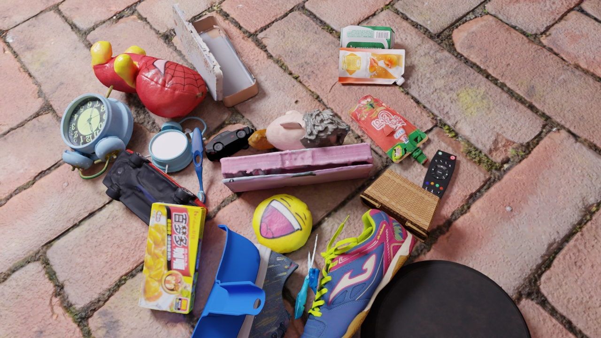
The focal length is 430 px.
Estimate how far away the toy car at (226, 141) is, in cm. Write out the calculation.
Endpoints: (205, 151), (254, 131)
Physical size ≈ 9.1 cm
Size in the image = √((254 − 205)² + (151 − 131)²) = 53 px
Depth = focal length × physical size ÷ size in the image = 430 × 9.1 ÷ 53 = 73.8 cm
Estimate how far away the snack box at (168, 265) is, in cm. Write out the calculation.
Endpoints: (179, 204), (165, 311)
Physical size ≈ 15.7 cm
Size in the image = √((179 − 165)² + (311 − 204)²) = 108 px
Depth = focal length × physical size ÷ size in the image = 430 × 15.7 ÷ 108 = 62.5 cm
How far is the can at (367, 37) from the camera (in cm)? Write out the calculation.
Endpoints: (340, 36), (394, 38)
Physical size ≈ 10.4 cm
Size in the image = √((394 − 340)² + (38 − 36)²) = 54 px
Depth = focal length × physical size ÷ size in the image = 430 × 10.4 ÷ 54 = 82.8 cm
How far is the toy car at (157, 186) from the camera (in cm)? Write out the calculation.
Endpoints: (127, 149), (205, 207)
Physical size ≈ 15.5 cm
Size in the image = √((205 − 127)² + (207 − 149)²) = 97 px
Depth = focal length × physical size ÷ size in the image = 430 × 15.5 ÷ 97 = 68.7 cm
